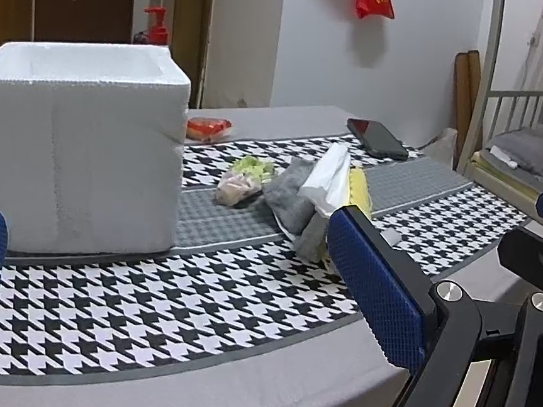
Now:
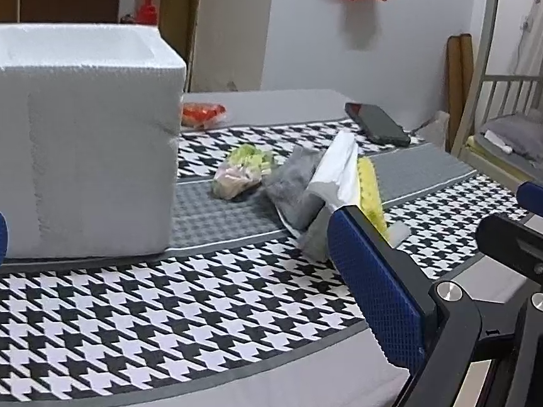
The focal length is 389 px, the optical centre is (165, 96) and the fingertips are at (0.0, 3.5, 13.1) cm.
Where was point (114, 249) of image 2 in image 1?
[124, 246]
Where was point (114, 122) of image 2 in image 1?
[126, 131]
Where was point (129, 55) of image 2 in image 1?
[140, 72]
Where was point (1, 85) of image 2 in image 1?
[28, 97]
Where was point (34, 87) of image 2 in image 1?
[58, 99]
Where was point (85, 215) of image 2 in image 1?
[97, 216]
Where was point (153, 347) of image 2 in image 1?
[156, 331]
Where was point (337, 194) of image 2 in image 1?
[325, 198]
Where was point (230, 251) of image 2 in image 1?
[230, 251]
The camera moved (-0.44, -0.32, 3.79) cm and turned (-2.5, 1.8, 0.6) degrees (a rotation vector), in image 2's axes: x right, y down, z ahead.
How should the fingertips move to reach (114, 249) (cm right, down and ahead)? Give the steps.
In image 1: (124, 246)
Lens distortion: small
Corrected for the turn = (124, 246) rotated by (2.5, -1.8, -0.6) degrees = (114, 228)
Parallax in y = 228 − 249 = -21 px
Pixels from centre = 228 − 96 = 132 px
Depth = (focal length × move down − pixels from centre × move ahead) ÷ parallax = (389 × (-0.32) − 132 × 3.79) ÷ (-21) = (-124.48 − 500.28) ÷ (-21) = -624.76 ÷ (-21) = 29.8 cm
Right of the camera ≈ -4.2 cm
Down from the camera ≈ 12.5 cm
From the fingertips = (right, down, depth) − fingertips = (-4.2, 12.5, 29.8) − (0.0, 3.5, 13.1) = (-4.2, 9.0, 16.7) cm
Is that point where the fingertips would close? no
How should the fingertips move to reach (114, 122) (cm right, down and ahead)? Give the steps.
In image 1: (126, 131)
Lens distortion: small
Corrected for the turn = (126, 131) rotated by (2.5, -1.8, -0.6) degrees = (114, 115)
Parallax in y = 115 − 122 = -7 px, too small to triangulate
Depth ≈ 25.7 cm
Right of the camera = (x − centre x) × depth ÷ focal length = (114 − 165) × 25.7 ÷ 389 = -3.4 cm
Down from the camera = (y − centre y) × depth ÷ focal length = (122 − 96) × 25.7 ÷ 389 = 1.7 cm
From the fingertips = (right, down, depth) − fingertips = (-3.4, 1.7, 25.7) − (0.0, 3.5, 13.1) = (-3.4, -1.8, 12.6) cm
Is that point where the fingertips would close? no
